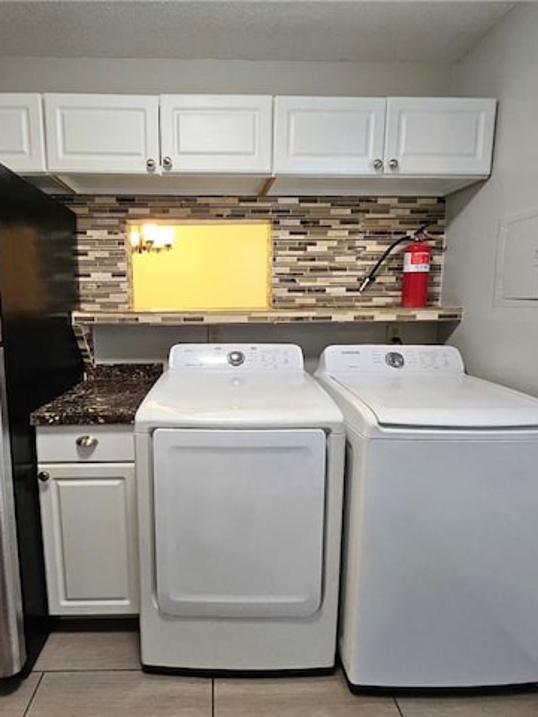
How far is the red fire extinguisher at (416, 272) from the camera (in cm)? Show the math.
Endpoints: (418, 235), (414, 308)
Physical span ≈ 34.4 cm
Apparent span = √((418 − 414)² + (308 − 235)²) = 73 px
Focal length ≈ 400 px
Depth = focal length × physical span ÷ apparent span = 400 × 34.4 ÷ 73 = 188.5 cm
